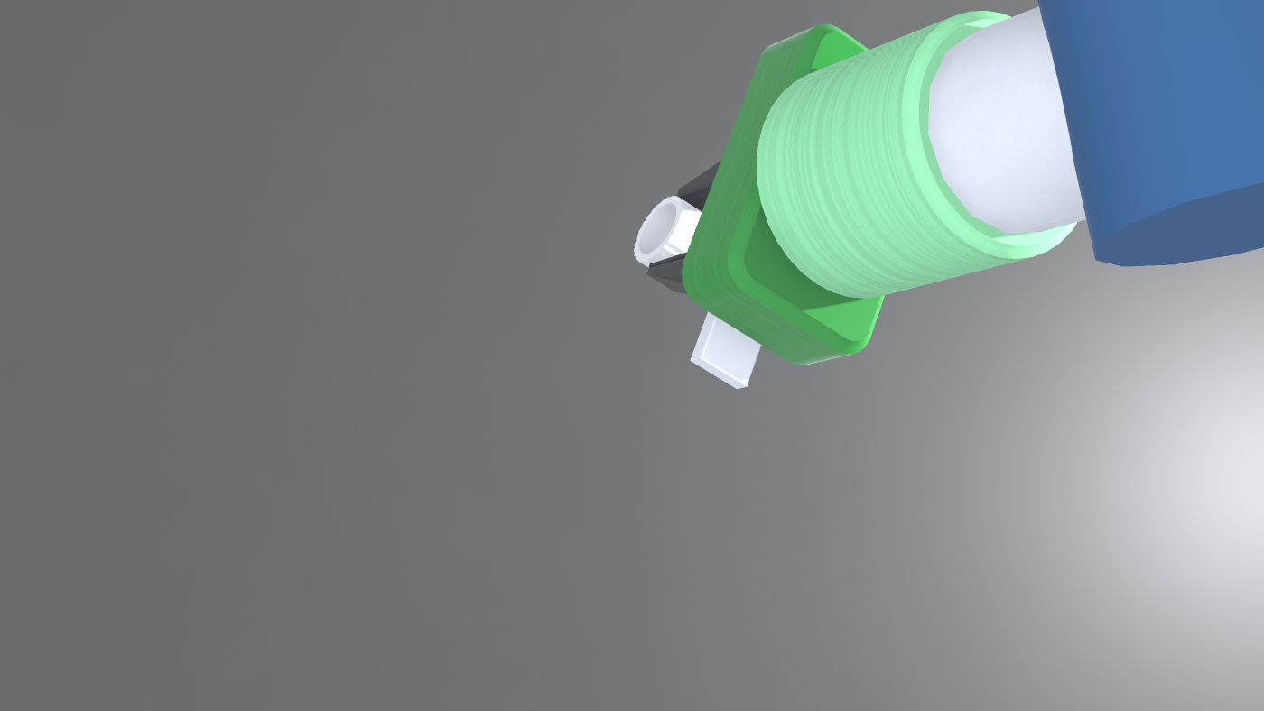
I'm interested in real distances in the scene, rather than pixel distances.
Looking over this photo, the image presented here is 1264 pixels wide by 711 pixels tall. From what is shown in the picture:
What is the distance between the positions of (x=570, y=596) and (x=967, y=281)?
0.773 ft

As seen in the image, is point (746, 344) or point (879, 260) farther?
point (746, 344)

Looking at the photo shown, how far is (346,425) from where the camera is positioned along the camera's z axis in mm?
1078

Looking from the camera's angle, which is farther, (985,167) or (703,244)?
(703,244)

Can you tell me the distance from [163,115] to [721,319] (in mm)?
507

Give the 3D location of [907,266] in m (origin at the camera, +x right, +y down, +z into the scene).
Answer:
(0.073, -0.024, 0.630)

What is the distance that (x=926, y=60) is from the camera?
0.604 meters

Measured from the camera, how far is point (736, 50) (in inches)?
44.17

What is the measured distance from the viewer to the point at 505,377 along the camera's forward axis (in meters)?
1.085

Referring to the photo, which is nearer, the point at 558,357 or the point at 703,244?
the point at 703,244

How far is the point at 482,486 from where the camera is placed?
1074mm

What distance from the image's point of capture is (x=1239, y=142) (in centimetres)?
51.7

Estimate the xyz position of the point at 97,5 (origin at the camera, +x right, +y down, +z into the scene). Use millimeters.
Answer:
(-252, -165, 1118)

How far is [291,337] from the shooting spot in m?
1.086

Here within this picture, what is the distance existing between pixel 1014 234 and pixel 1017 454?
1.591 feet

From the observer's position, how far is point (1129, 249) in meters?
0.557

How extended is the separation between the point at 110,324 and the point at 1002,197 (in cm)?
59.5

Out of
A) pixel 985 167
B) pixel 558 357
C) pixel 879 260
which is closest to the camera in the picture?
pixel 985 167

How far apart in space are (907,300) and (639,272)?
0.410 feet

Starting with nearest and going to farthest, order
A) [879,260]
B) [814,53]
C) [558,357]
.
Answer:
[879,260] < [814,53] < [558,357]

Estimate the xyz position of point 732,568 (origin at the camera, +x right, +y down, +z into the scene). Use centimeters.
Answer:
(4.5, 9.6, 106.9)

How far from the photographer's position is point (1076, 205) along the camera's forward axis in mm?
583

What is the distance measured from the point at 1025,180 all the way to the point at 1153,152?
59 mm
